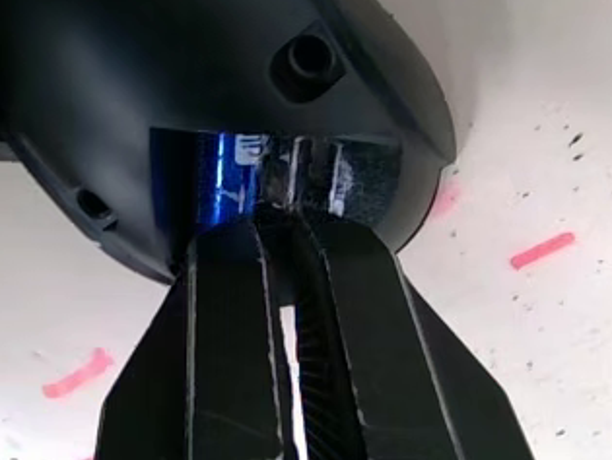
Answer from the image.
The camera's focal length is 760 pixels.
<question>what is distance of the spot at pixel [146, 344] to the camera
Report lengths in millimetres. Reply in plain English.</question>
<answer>The distance from the camera to the spot at pixel [146, 344] is 74 millimetres.</answer>
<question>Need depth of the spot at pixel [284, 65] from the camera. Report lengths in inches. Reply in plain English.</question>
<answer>The z-distance from the camera to the spot at pixel [284, 65] is 3.9 inches.</answer>
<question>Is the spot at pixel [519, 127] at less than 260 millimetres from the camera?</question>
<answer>Yes.</answer>
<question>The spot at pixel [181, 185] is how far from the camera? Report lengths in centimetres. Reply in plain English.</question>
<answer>The range from the camera to the spot at pixel [181, 185] is 11.5 centimetres.</answer>
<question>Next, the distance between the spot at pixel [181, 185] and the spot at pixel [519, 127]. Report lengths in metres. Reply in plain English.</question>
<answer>As the crow flies, the spot at pixel [181, 185] to the spot at pixel [519, 127] is 0.055 metres.</answer>
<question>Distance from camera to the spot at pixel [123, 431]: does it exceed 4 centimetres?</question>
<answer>Yes.</answer>
